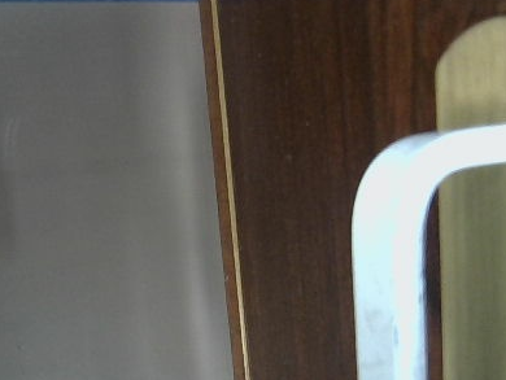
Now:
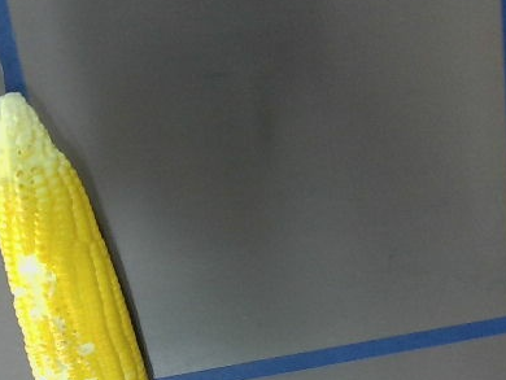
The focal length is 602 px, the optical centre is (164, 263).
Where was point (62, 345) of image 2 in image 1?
out of view
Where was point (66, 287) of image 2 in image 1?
out of view
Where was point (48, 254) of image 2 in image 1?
out of view
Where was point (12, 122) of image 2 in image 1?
out of view
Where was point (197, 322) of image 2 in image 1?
out of view
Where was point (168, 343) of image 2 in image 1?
out of view
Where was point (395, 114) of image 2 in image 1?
out of view
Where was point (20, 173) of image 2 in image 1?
out of view
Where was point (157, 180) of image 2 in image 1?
out of view
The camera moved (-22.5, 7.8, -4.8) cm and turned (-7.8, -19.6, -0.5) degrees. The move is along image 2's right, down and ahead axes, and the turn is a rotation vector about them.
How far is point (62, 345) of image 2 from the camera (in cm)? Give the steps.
In image 1: out of view, so can't triangulate
Depth ~ 26.8 cm
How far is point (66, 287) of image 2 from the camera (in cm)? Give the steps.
In image 1: out of view, so can't triangulate
Depth ~ 26.4 cm
